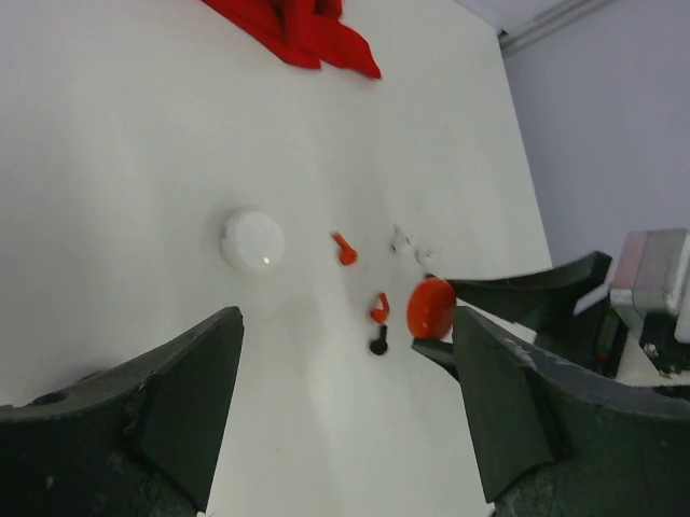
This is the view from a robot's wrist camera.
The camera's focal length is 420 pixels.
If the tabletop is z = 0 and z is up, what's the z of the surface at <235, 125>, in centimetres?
It's 0.0 centimetres up.

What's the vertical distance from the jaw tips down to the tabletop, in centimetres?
The drop is 16.0 centimetres.

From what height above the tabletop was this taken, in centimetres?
The camera is at 26.6 centimetres.

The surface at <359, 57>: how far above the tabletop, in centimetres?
Its height is 1.8 centimetres.

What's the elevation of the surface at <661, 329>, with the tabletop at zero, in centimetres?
Its height is 23.6 centimetres.

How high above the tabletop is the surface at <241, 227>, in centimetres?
It's 1.7 centimetres up.

